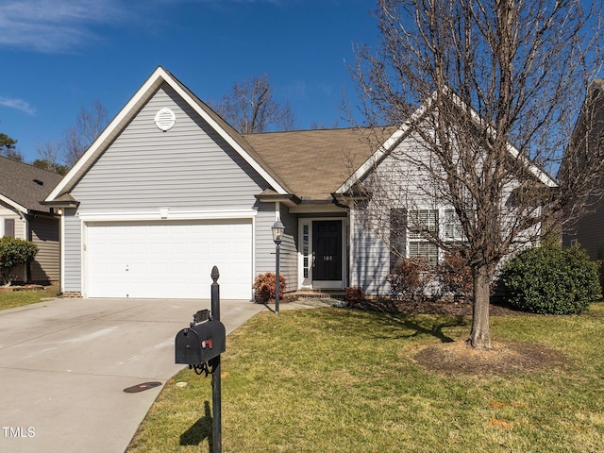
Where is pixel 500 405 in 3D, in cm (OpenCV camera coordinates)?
(211, 190, 477)

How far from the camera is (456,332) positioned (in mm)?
8234

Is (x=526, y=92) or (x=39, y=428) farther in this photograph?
(x=526, y=92)

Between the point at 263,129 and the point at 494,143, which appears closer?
the point at 494,143

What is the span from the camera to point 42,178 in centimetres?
2131

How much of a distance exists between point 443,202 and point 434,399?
9.21 feet

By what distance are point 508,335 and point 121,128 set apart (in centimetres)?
1110

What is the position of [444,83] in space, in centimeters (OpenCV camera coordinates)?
(192, -193, 607)

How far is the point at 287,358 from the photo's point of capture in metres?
6.70

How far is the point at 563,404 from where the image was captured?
4762mm

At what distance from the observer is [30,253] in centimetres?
1606

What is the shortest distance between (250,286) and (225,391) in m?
6.91

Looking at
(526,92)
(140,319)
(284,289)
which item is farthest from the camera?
(284,289)

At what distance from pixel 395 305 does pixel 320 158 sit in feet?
18.6

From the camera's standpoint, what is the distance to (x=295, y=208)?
1314 centimetres

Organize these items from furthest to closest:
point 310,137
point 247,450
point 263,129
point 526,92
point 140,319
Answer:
point 263,129
point 310,137
point 140,319
point 526,92
point 247,450

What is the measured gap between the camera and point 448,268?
1065 centimetres

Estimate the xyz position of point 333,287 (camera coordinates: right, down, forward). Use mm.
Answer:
(939, 1808, 13344)

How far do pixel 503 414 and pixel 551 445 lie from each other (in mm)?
654

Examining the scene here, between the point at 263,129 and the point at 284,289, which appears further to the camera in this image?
the point at 263,129

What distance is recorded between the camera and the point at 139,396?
5199mm

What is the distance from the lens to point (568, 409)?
4.64 m

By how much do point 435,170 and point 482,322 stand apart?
7.61ft
